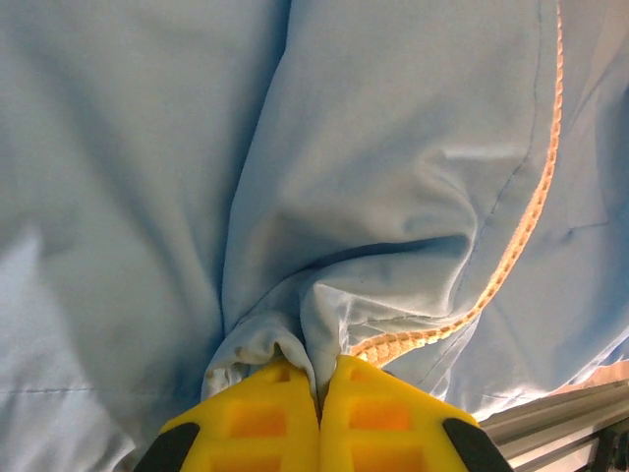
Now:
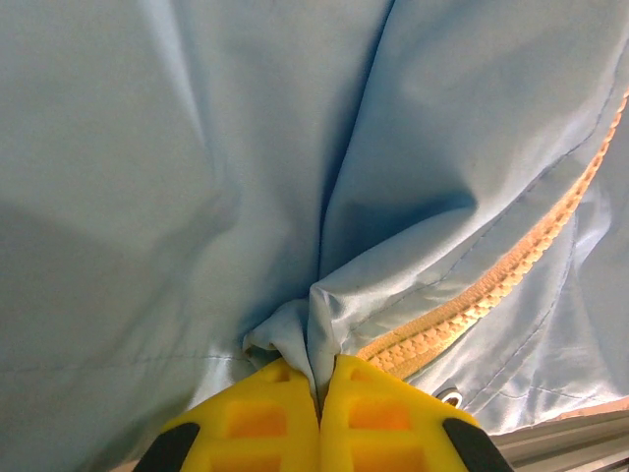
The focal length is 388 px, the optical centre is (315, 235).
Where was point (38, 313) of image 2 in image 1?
out of view
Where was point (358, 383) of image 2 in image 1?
on the gripper
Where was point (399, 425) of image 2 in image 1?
on the gripper
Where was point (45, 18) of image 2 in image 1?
out of view
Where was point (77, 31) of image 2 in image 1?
out of view
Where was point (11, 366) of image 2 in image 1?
out of view
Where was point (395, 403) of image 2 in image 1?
on the gripper
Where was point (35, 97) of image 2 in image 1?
out of view
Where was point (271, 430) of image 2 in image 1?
on the gripper
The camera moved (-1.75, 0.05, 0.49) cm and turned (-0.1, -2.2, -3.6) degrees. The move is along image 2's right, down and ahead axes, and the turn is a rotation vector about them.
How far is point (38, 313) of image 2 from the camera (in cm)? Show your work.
Match in image 1: out of view, so can't triangulate
Estimated depth ~ 7.5 cm
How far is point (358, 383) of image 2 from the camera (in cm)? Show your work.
Match in image 1: it moves with the camera, so can't triangulate
Estimated depth ~ 7.7 cm
